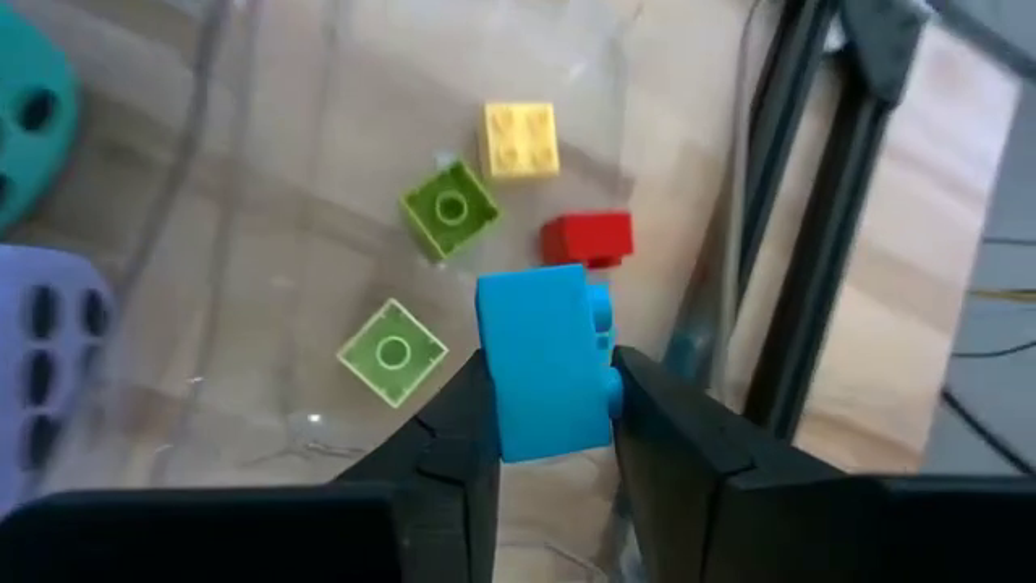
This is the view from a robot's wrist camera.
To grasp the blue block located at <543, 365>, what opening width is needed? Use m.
0.022 m

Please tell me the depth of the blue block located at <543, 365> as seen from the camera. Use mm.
91 mm

